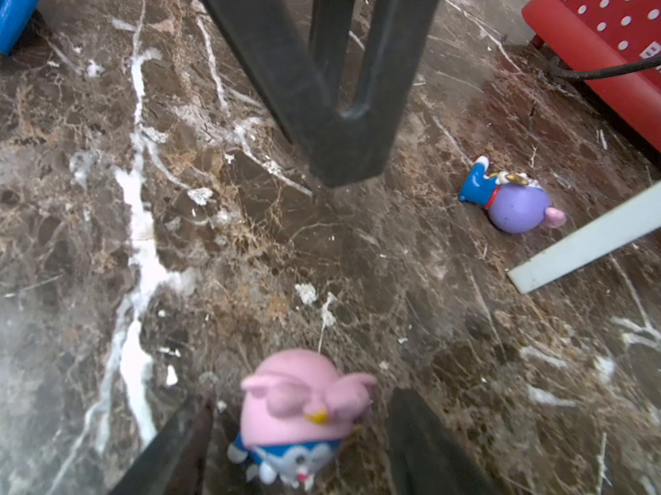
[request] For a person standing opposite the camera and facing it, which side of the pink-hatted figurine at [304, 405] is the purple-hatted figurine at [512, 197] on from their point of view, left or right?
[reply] Left.
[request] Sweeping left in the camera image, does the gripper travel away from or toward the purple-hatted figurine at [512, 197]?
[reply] Away from.
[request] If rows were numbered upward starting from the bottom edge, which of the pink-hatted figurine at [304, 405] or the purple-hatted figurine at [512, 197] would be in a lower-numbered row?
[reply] The pink-hatted figurine.
